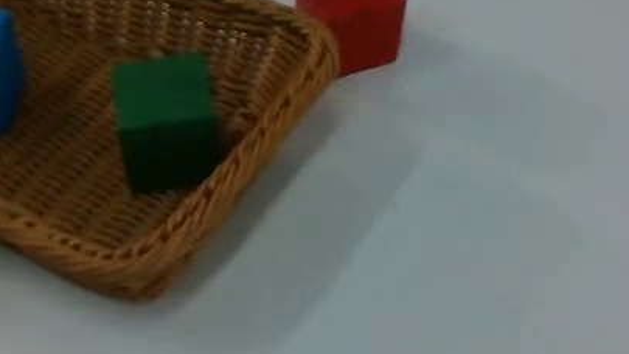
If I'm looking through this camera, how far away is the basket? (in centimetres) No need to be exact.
58
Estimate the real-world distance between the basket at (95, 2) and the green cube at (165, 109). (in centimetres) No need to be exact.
14
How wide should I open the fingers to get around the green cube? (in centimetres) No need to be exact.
5
